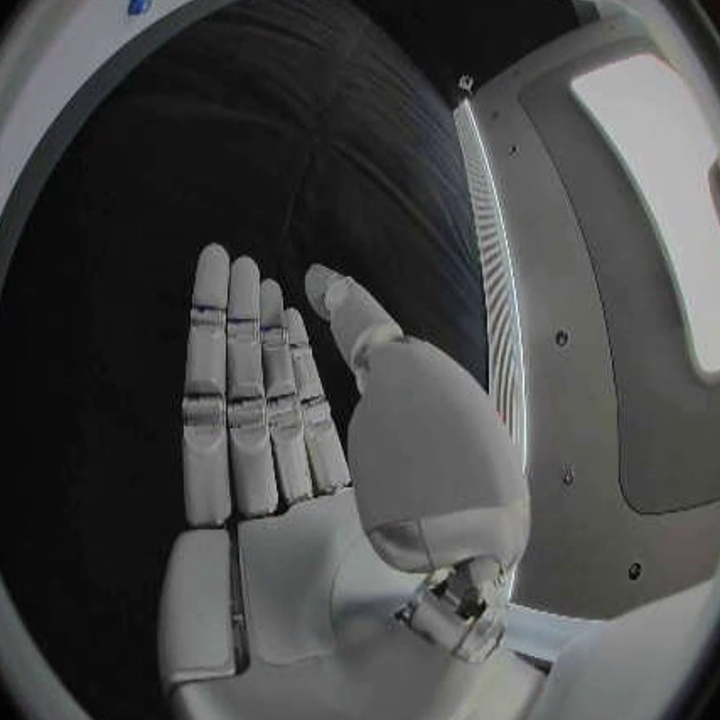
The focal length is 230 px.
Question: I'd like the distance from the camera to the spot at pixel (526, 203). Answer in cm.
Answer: 116.6 centimeters

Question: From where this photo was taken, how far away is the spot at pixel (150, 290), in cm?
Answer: 35.2 centimeters

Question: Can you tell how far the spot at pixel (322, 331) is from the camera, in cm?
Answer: 58.8 centimeters

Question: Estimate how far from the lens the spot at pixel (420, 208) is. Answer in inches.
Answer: 37.4 inches

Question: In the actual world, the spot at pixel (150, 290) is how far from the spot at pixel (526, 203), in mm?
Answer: 1918 millimeters

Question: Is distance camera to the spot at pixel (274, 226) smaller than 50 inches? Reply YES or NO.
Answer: YES

